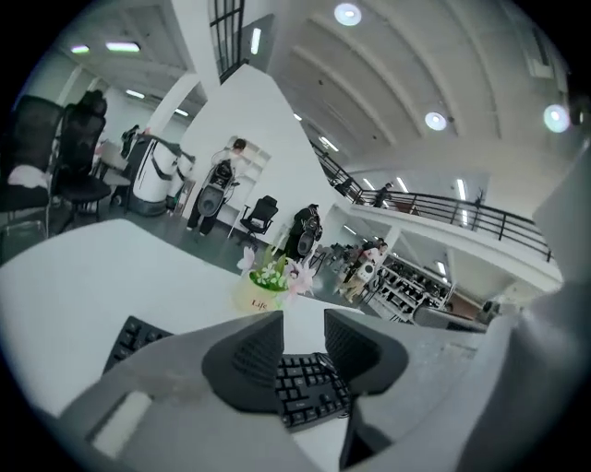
Prompt: what depth is pixel (266,200) at
In metres, please.
Response: approx. 2.77 m

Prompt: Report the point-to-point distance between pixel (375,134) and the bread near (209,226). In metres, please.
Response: not visible

Prompt: Pixel (297,183) is it farther from camera than the small pot? (yes/no)
Response: yes

Prompt: Give the depth of pixel (323,120) relative to the camera. In metres, please.
Response: approx. 4.77 m

